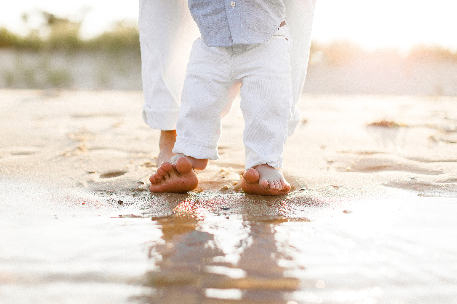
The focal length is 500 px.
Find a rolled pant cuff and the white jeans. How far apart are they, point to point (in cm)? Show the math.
Rolled pant cuff: pixel (196, 148), depth ≈ 101.7 cm
White jeans: pixel (222, 90), depth ≈ 101.3 cm
Gap across the image ≈ 12.9 cm
Depth gap = 101.7 − 101.3 = 0.4 cm
Total distance = √(gap across the image² + depth gap²) = √(12.9² + 0.4²) = 12.9 cm
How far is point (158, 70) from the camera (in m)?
1.12
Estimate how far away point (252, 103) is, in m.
0.98
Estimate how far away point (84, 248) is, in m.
0.73
